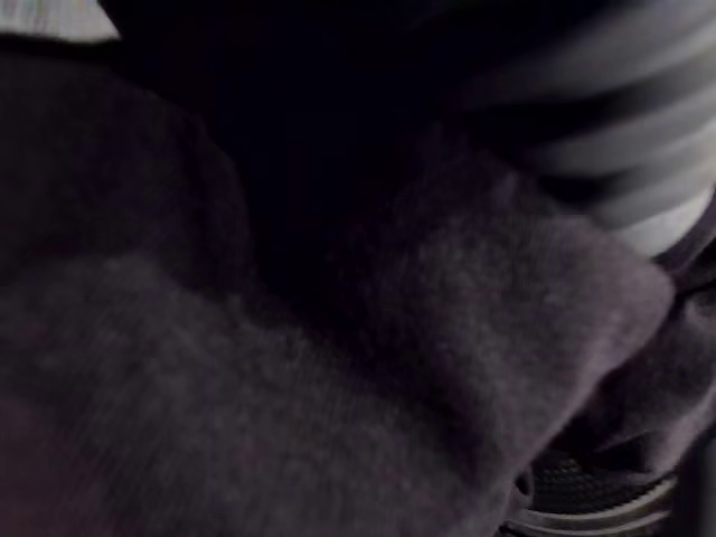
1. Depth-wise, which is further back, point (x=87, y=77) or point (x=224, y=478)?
point (x=87, y=77)
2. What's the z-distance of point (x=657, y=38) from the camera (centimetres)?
6.8 cm
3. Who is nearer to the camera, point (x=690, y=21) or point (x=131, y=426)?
point (x=131, y=426)
